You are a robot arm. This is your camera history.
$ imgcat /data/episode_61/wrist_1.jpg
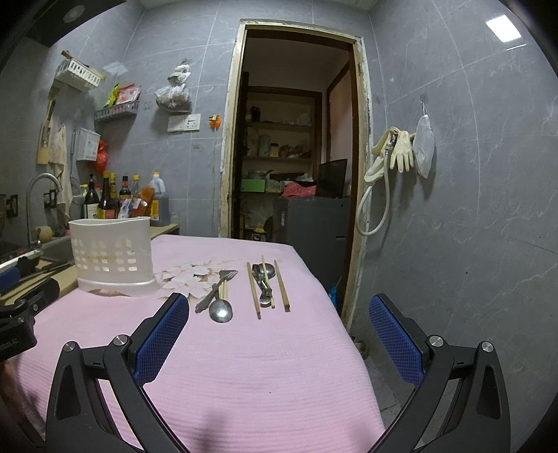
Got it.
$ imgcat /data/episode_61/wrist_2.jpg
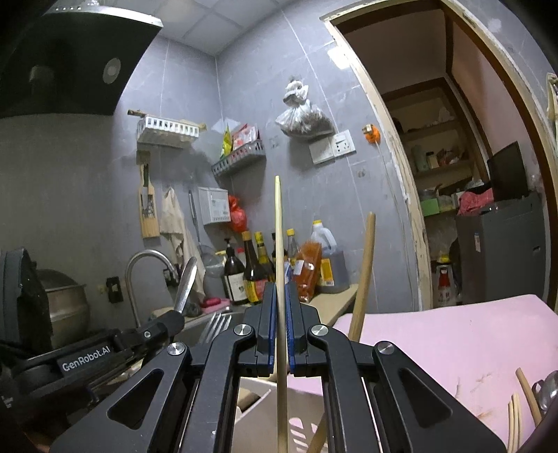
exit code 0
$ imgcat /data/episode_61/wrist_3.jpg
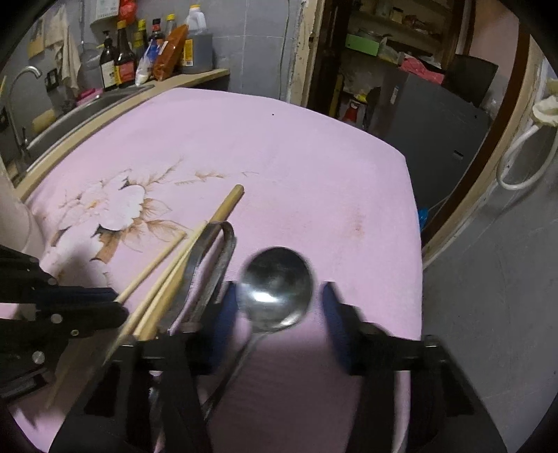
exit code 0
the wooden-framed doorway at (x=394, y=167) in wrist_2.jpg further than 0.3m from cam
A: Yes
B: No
A: Yes
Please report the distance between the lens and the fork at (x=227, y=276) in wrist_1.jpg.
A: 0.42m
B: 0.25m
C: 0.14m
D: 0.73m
A: 0.42m
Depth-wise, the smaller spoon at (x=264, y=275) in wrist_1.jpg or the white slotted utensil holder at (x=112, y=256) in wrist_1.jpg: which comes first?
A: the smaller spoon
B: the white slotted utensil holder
B: the white slotted utensil holder
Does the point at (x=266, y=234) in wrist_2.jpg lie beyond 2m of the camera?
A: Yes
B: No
B: No
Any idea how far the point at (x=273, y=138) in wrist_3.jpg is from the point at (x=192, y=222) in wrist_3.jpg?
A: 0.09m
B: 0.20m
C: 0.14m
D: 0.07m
C: 0.14m
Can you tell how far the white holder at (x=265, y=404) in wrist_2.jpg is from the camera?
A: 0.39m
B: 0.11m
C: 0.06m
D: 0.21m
B: 0.11m
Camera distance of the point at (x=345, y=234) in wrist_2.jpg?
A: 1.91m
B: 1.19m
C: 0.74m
C: 0.74m
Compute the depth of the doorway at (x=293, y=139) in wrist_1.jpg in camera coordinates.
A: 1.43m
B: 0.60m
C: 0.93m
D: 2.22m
D: 2.22m
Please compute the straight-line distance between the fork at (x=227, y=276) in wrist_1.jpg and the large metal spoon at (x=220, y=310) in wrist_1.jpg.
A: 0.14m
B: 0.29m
A: 0.14m
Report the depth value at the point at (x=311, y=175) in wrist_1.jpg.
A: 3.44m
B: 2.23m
B: 2.23m
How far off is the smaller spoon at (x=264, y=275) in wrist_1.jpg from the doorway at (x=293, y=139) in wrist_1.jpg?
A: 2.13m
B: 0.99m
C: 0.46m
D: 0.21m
A: 2.13m
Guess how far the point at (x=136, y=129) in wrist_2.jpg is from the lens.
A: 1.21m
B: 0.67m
B: 0.67m
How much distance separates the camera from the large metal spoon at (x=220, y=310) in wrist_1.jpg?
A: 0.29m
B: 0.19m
A: 0.29m
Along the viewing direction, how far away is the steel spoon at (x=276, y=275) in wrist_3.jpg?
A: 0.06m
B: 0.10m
B: 0.10m
